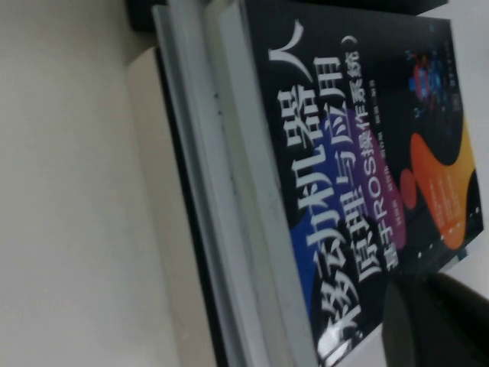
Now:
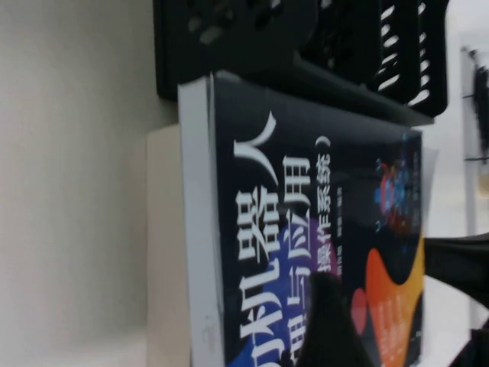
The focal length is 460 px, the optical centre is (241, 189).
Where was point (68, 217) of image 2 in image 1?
[64, 161]
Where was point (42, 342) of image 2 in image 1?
[64, 276]
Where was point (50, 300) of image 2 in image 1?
[63, 238]
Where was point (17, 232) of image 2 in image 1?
[17, 181]
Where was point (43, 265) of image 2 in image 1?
[49, 208]
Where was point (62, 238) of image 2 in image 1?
[63, 182]
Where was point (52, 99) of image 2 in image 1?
[23, 51]
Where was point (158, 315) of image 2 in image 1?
[173, 240]
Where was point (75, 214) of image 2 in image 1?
[71, 157]
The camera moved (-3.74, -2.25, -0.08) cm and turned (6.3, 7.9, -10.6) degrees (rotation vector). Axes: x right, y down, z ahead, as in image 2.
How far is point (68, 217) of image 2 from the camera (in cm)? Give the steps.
Match in image 1: (64, 161)
Lens distortion: small
With the camera's turn undone = (64, 161) rotated by (-6.3, -7.9, 10.6) degrees = (-8, 171)
Disparity in x = -8 - 68 = -76 px
Pixels from centre = -8 - 241 = -249 px
Depth = (focal length × move right - pixels from centre × move ahead) / disparity = (460 × (-3.74) - (-249) × (-0.08)) / (-76) = (-1720.4 - 19.92) / (-76) = -1740.32 / (-76) = 22.9 cm
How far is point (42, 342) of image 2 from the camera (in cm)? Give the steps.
Match in image 1: (64, 276)
Lens distortion: small
With the camera's turn undone = (64, 276) rotated by (-6.3, -7.9, 10.6) degrees = (-38, 294)
Disparity in x = -38 - 42 = -80 px
Pixels from centre = -38 - 241 = -279 px
Depth = (focal length × move right - pixels from centre × move ahead) / disparity = (460 × (-3.74) - (-279) × (-0.08)) / (-80) = (-1720.4 - 22.32) / (-80) = -1742.72 / (-80) = 21.8 cm
